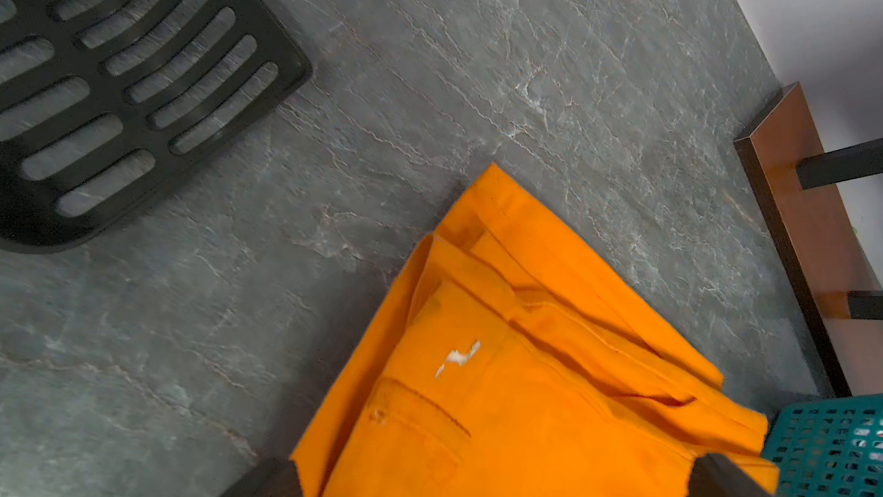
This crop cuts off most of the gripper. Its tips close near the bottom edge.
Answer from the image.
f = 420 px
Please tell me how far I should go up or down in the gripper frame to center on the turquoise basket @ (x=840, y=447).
17.9 cm down
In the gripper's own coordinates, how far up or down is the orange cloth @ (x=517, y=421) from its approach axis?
9.2 cm down
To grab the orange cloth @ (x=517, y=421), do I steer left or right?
Right
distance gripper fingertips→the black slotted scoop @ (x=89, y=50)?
Approximately 20.1 cm
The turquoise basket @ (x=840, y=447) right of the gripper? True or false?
True
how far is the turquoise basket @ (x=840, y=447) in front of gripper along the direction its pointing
Approximately 14.6 cm
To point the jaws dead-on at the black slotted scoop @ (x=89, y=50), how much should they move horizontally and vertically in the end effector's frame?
15.0 cm to the left / 7.6 cm up
